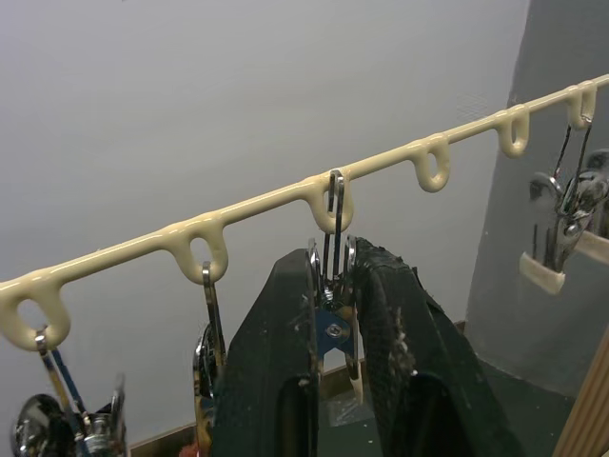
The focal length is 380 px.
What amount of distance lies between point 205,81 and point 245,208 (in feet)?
1.943

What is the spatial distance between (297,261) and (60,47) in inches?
25.01

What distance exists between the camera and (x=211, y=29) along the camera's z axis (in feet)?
2.015

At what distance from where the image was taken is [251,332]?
68 millimetres

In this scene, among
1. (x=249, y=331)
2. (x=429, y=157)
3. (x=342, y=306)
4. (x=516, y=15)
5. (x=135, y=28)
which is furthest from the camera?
(x=516, y=15)

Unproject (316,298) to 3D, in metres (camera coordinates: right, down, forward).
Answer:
(0.004, 0.020, 0.099)

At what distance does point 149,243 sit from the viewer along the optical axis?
0.108 m

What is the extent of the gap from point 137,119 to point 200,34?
17.3cm

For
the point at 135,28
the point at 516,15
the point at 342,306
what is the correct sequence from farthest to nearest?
the point at 516,15 > the point at 135,28 > the point at 342,306

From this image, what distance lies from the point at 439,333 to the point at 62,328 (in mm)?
93

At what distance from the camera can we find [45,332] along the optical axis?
10.0 centimetres

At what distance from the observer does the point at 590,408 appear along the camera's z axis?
478mm

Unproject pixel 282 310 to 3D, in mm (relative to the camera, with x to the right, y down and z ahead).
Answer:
(-4, 17, 72)

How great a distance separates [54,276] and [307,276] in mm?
70

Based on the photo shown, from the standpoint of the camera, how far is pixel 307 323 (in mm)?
68

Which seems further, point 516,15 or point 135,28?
point 516,15

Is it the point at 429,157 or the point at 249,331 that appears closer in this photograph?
the point at 249,331

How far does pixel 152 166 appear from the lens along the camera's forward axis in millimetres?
655

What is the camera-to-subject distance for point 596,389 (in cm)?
47.2

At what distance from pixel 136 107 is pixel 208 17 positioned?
18.7 centimetres

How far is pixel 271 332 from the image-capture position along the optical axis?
67 millimetres

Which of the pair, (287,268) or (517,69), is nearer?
(287,268)

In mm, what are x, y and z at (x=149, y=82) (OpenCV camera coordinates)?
(-248, -228, 609)
